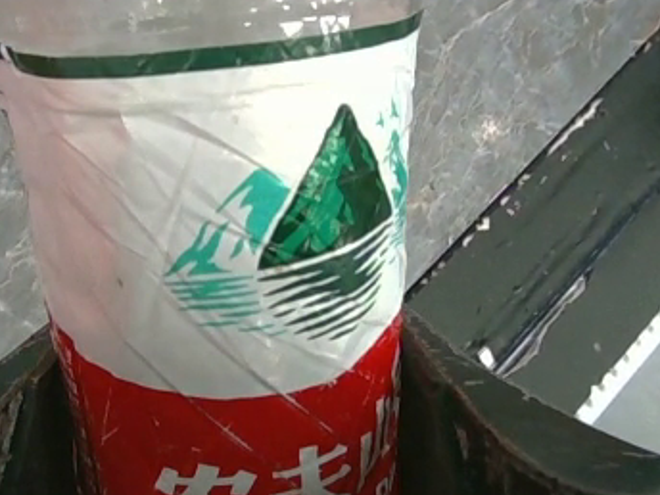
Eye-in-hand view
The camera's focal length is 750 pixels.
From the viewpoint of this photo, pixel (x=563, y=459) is 8.1 centimeters away.
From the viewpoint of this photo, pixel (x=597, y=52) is 39.7 centimeters away.
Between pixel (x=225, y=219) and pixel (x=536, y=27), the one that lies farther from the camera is pixel (x=536, y=27).
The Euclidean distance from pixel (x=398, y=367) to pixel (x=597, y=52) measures 33.1 centimeters.
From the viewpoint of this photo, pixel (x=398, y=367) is 11.4 centimeters away.
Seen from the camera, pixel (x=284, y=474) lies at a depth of 10.0 centimeters.
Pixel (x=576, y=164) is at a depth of 39.6 centimeters.
